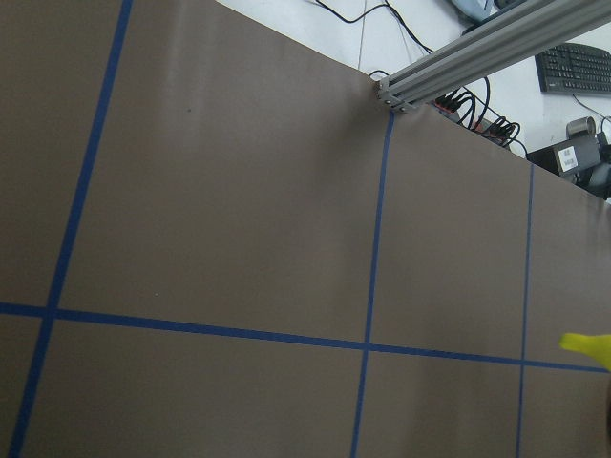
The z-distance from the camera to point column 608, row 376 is 1020 millimeters.
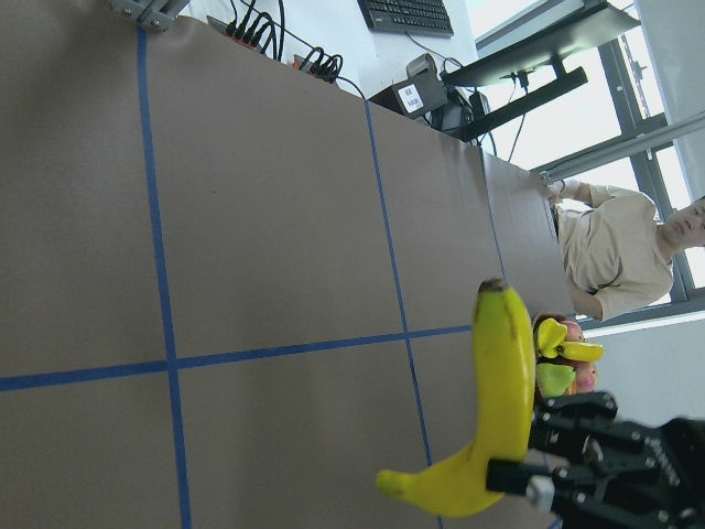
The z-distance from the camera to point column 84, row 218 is 463 millimeters.
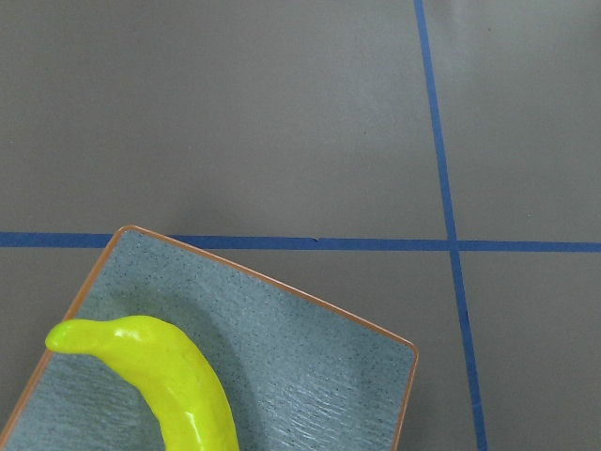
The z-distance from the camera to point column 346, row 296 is 358 millimeters.
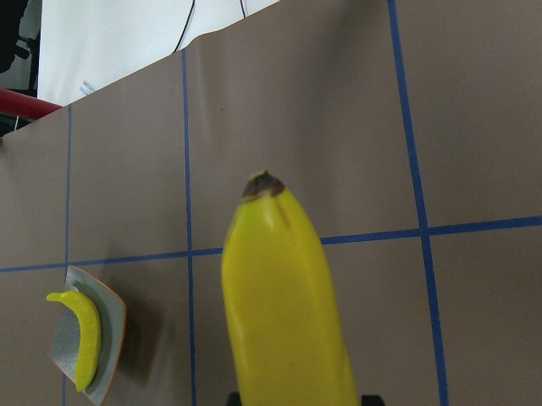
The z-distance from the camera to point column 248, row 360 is 122 millimeters.
